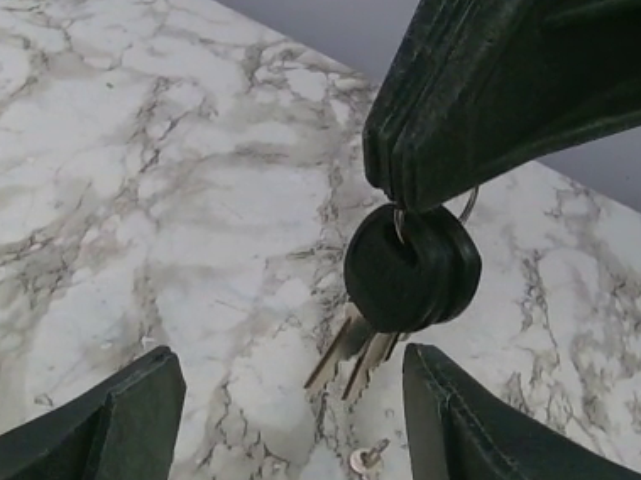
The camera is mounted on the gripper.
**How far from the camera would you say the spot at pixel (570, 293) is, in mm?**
Roughly 482 mm.

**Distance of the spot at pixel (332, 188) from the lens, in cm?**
Around 48 cm.

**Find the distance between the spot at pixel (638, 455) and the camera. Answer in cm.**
About 38 cm from the camera.

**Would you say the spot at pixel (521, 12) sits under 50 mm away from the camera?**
No.

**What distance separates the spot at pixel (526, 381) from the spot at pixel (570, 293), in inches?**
Straight line: 5 in.

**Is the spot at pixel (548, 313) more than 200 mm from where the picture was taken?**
Yes.

